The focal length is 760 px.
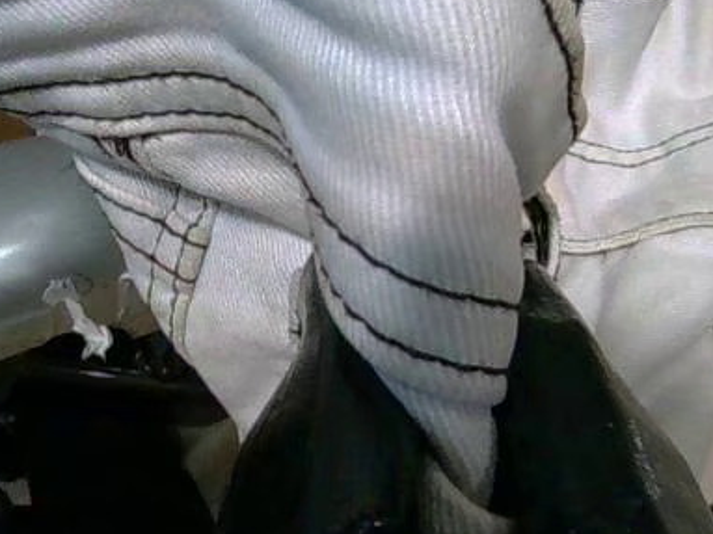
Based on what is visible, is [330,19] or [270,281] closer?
[330,19]

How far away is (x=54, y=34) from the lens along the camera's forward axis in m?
0.080

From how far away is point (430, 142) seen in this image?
56 mm

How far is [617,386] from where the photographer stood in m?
0.065

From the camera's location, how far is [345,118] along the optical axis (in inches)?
2.33

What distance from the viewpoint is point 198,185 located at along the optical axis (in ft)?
0.332

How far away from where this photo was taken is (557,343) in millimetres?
66

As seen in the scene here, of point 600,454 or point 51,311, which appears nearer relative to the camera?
point 600,454

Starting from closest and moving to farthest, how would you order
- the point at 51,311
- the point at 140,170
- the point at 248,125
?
the point at 248,125
the point at 140,170
the point at 51,311

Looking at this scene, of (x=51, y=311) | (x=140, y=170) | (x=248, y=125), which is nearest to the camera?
(x=248, y=125)

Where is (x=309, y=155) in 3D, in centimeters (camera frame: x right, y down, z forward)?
(-0.4, -1.0, 6.4)

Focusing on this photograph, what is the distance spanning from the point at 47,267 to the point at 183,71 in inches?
9.84

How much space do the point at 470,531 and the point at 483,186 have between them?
2.8cm

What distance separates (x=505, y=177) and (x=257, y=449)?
0.097 feet

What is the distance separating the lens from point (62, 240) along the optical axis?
308 millimetres

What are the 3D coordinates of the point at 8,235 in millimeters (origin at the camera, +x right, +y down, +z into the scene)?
(-138, -13, 300)

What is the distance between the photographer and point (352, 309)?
63mm

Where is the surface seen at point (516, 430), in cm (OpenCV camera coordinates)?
(1.4, 1.4, 6.4)

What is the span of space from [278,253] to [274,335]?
1.4cm

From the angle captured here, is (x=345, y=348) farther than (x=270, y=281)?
No

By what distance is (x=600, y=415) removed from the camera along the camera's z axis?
61 mm

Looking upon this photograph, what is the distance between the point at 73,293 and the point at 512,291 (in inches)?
11.26
